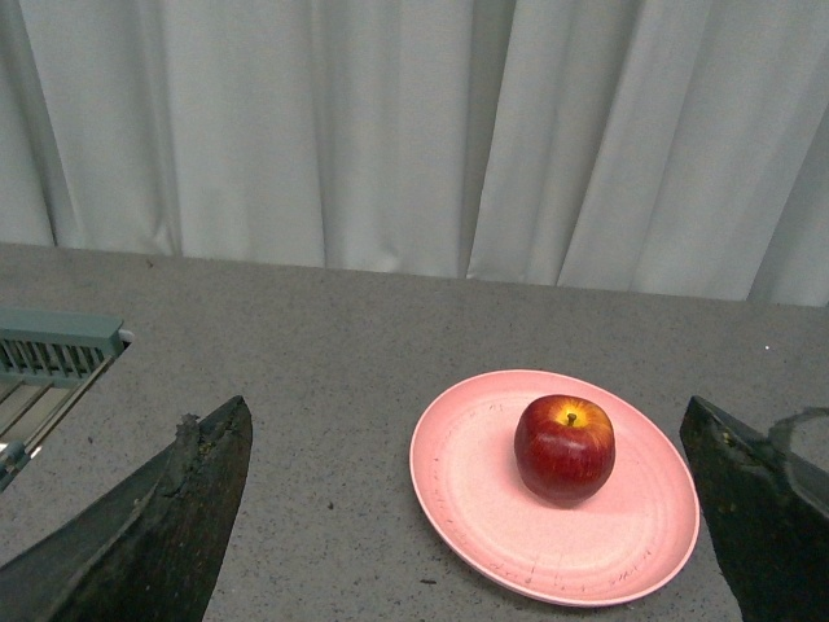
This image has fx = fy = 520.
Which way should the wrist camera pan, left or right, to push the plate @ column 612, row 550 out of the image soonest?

left

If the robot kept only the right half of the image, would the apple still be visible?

yes

